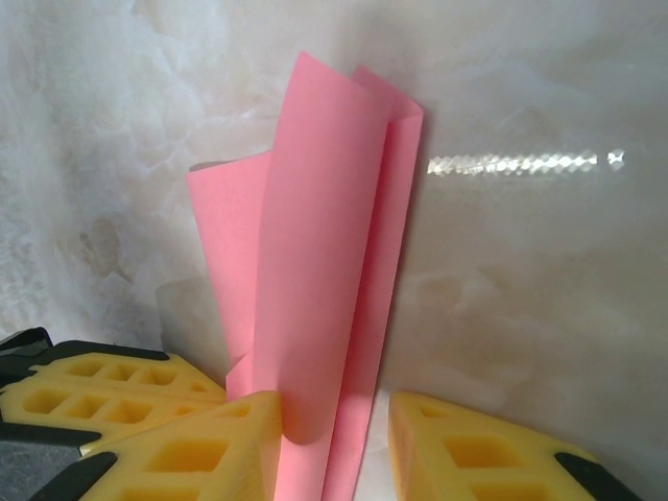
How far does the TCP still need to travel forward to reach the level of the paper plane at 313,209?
0.012m
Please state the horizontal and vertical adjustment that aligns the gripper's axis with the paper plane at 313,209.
0.005m to the left, then 0.044m up
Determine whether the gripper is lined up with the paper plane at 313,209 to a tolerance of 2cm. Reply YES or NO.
NO
